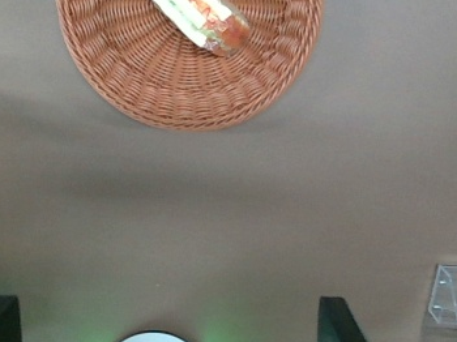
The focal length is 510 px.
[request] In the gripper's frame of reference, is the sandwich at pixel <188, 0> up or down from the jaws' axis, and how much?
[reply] up: 0.135 m
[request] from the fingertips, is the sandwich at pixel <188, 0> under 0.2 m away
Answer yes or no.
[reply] no
